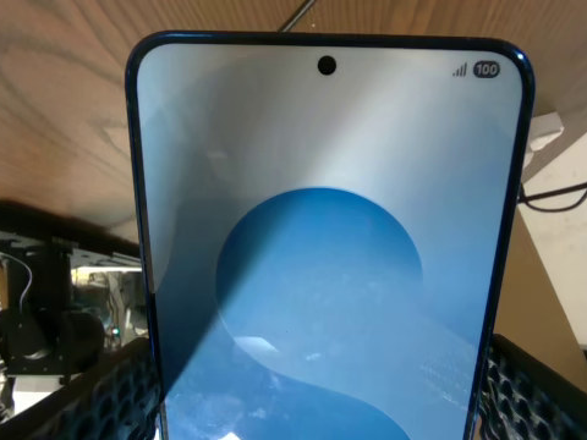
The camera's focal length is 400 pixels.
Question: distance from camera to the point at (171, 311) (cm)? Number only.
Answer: 8.6

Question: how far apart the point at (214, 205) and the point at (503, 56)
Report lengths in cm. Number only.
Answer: 6.0

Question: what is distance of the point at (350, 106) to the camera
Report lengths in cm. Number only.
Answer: 7.2

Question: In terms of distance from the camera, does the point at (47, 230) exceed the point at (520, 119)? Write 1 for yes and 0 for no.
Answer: 1

